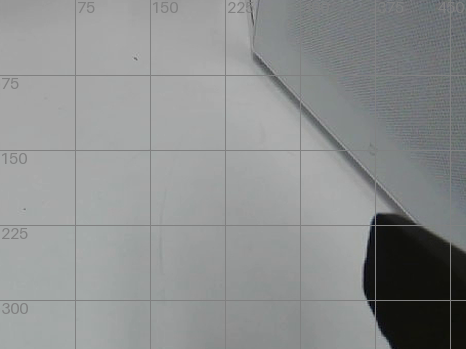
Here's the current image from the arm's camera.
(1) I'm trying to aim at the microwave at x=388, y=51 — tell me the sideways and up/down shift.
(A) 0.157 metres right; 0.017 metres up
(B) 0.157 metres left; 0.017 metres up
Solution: (A) 0.157 metres right; 0.017 metres up
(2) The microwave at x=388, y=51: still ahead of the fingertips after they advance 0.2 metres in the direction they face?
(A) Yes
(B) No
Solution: (A) Yes
